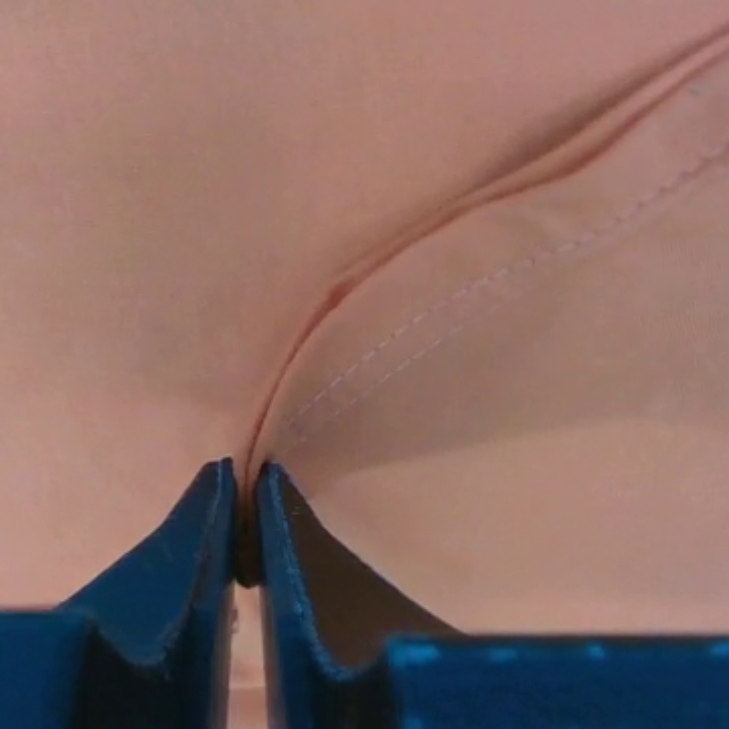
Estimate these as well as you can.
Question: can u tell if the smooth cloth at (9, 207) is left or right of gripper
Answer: left

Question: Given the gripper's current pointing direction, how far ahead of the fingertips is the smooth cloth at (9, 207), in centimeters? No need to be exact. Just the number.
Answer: 4

